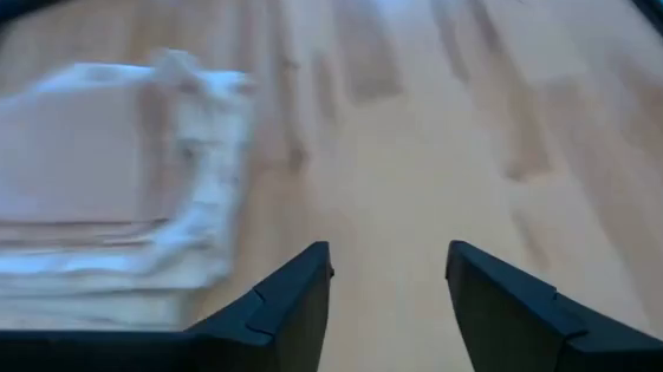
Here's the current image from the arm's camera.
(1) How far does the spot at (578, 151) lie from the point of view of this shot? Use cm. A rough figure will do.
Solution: 25 cm.
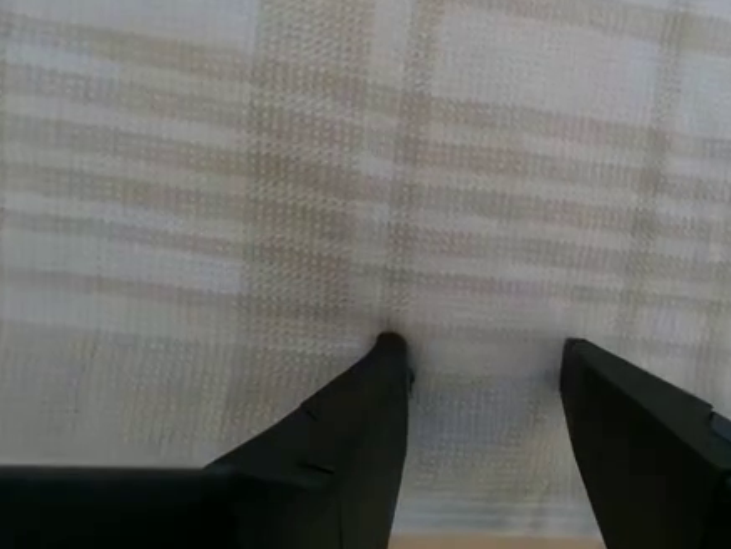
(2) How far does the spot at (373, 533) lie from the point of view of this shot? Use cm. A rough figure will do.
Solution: 8 cm.
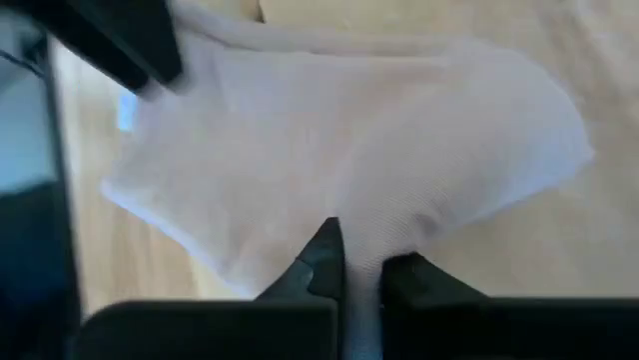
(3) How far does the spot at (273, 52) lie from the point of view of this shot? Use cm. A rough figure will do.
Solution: 17 cm.
